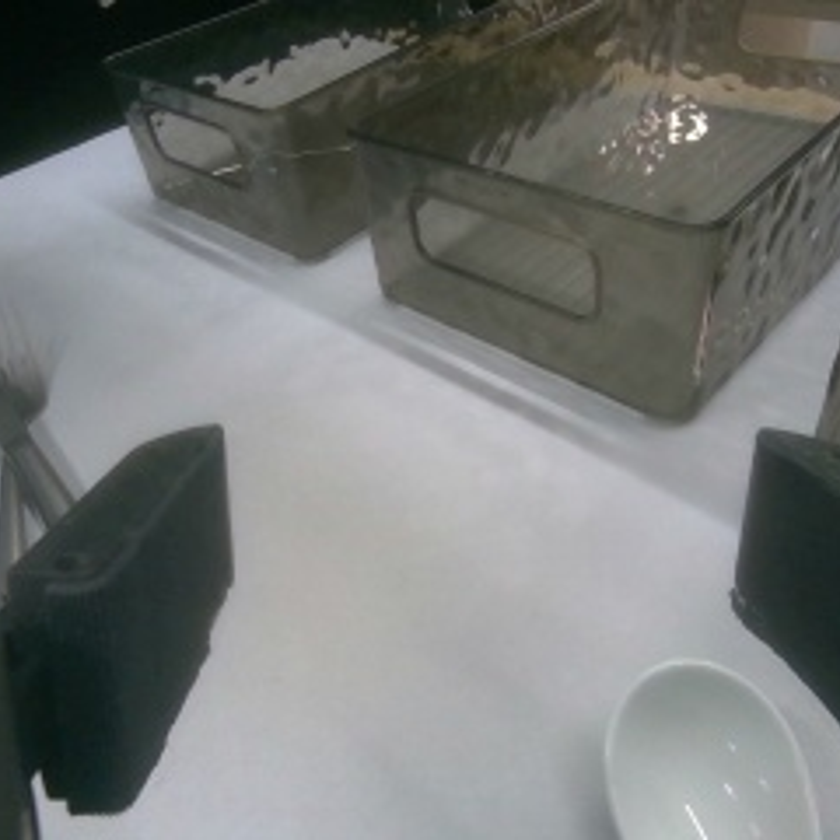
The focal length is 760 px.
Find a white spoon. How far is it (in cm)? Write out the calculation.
Position in the image: (708, 771)
Edges: (607, 750), (799, 750)
Size in the image = 799 - 607 = 192 px
True size ≈ 4.1 cm
Depth = focal length · true size / size in the image = 760 · 4.1 / 192 = 16.2 cm
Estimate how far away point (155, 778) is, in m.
0.193
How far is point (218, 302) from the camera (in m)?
0.357
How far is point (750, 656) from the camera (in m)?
0.197
